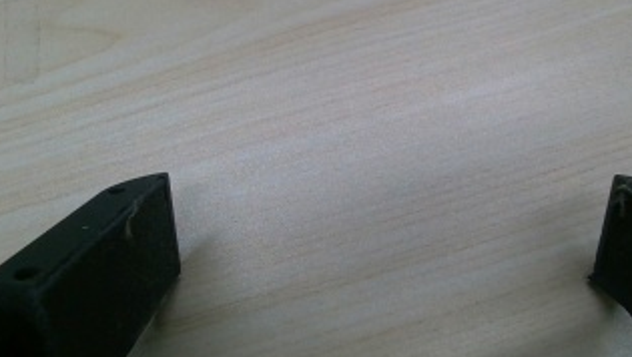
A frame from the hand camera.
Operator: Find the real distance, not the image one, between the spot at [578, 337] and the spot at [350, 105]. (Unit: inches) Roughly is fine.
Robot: About 3 in.
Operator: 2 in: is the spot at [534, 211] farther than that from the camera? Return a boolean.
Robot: True
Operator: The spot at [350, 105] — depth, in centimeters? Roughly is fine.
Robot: About 12 cm.
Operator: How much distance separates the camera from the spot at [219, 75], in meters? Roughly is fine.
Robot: About 0.13 m.
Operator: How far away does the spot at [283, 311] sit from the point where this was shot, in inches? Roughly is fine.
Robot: About 4 in.
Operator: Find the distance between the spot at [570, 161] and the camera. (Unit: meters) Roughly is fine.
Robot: About 0.11 m.
